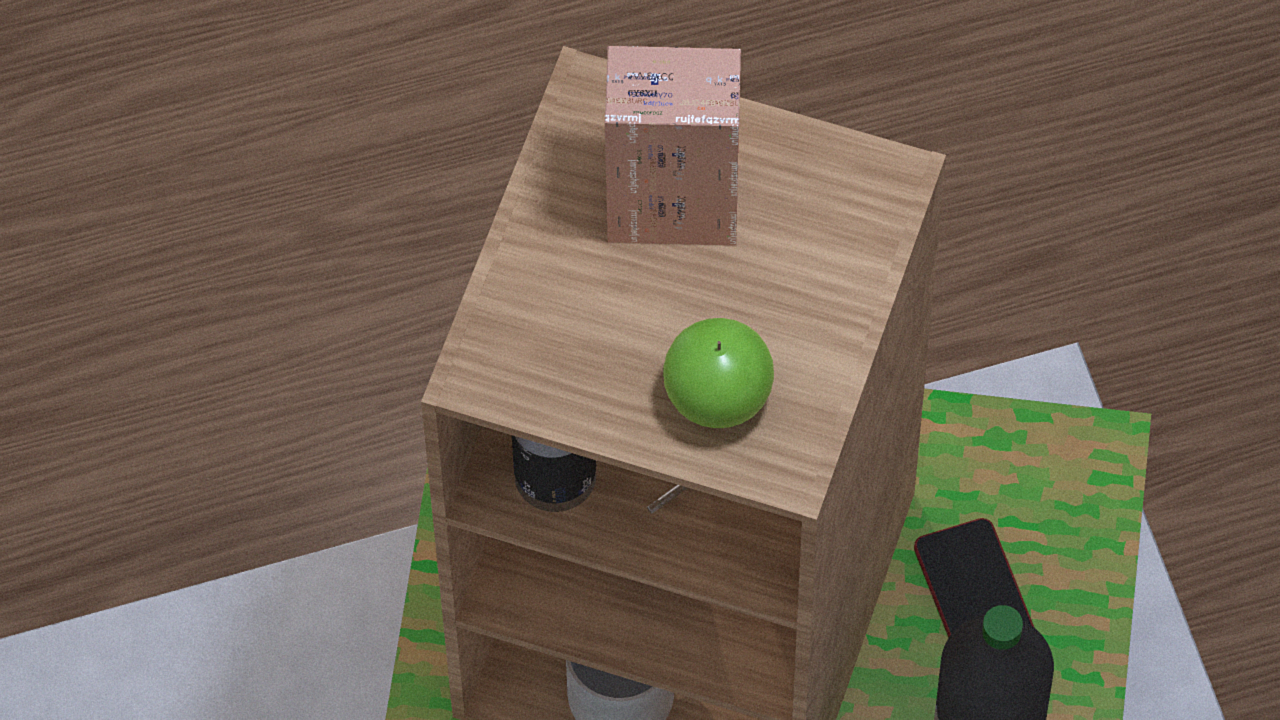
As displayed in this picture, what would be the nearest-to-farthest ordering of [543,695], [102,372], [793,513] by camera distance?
[793,513] → [543,695] → [102,372]

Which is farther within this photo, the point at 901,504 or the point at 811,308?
the point at 901,504

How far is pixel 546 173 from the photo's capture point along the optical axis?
3.726m

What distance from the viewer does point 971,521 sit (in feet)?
13.823

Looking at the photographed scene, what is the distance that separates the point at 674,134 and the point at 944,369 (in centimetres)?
170.6

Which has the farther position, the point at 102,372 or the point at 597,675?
the point at 102,372

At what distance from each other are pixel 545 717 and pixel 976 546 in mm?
390

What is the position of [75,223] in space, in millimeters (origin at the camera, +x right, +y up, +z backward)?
(-595, 144, -5316)

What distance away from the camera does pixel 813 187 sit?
3719 mm

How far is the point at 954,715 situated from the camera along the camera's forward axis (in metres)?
3.919

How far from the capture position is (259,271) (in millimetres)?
5287

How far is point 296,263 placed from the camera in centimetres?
529.1

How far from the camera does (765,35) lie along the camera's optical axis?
17.772 feet

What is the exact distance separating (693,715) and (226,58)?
4.920 ft

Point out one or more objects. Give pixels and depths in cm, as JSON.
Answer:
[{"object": "box", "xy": [672, 145], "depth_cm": 356.9}]

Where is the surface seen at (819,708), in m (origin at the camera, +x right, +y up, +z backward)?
(0.142, -0.275, -3.985)

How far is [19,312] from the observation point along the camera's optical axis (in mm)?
5267

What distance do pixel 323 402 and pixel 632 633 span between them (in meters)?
1.306
